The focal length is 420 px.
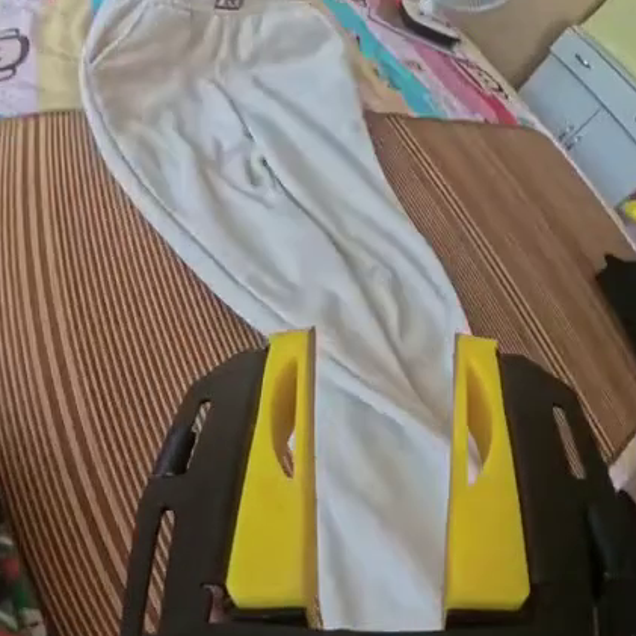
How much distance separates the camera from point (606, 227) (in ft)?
3.46

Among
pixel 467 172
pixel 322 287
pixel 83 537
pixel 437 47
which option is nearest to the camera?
pixel 83 537

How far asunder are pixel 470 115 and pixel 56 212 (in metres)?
1.03

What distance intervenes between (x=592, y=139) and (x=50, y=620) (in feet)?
8.73

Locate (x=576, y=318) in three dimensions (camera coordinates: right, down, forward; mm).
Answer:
(542, -6, 790)

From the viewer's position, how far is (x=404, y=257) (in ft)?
2.19

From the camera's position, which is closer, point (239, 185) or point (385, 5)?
point (239, 185)

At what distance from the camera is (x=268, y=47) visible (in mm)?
873

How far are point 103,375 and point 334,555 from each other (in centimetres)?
31.4

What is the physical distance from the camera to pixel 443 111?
1.01 metres

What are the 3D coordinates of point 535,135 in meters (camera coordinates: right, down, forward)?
(0.674, -0.603, 1.180)

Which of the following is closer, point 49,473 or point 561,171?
point 49,473

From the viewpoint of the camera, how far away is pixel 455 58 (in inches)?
49.87

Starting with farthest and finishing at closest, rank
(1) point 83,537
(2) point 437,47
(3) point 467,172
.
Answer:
(2) point 437,47, (3) point 467,172, (1) point 83,537

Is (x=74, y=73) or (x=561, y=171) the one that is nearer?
(x=74, y=73)

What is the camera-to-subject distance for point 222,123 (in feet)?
2.29

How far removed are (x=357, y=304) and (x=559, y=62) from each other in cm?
231.4

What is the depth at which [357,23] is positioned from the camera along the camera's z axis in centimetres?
114.1

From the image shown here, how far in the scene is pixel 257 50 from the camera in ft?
2.81

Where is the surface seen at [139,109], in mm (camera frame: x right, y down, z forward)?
(-311, -350, 654)

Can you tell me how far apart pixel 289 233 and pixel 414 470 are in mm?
370

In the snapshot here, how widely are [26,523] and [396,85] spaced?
3.732 feet

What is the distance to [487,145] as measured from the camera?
3.296ft
